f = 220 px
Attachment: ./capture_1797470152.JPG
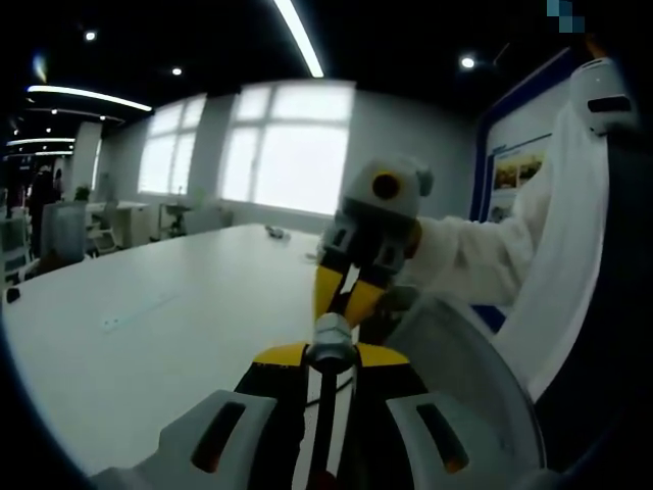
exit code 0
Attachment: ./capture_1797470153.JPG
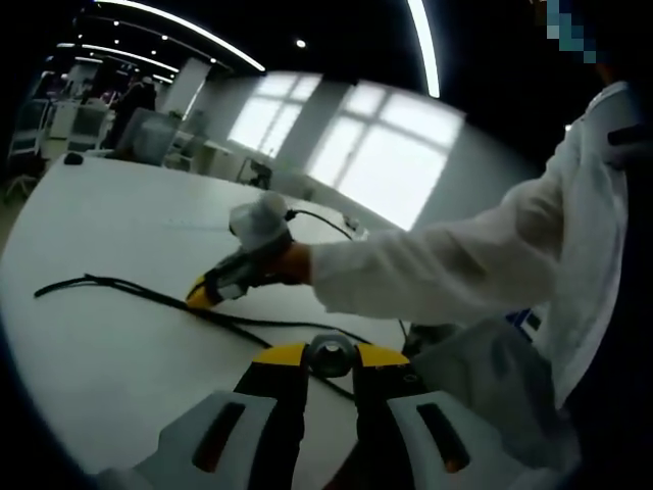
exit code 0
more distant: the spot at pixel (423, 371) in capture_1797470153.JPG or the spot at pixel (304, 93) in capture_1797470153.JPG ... spot at pixel (304, 93) in capture_1797470153.JPG
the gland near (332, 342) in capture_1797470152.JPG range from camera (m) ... 0.09
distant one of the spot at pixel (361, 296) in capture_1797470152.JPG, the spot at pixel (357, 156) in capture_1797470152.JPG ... spot at pixel (357, 156) in capture_1797470152.JPG
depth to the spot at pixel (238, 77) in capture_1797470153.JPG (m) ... 3.66
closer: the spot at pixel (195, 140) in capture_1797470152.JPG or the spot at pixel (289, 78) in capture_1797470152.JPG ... spot at pixel (289, 78) in capture_1797470152.JPG
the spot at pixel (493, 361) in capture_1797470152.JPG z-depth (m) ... 0.18
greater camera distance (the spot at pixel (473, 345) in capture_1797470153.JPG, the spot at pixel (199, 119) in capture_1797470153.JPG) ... spot at pixel (199, 119) in capture_1797470153.JPG
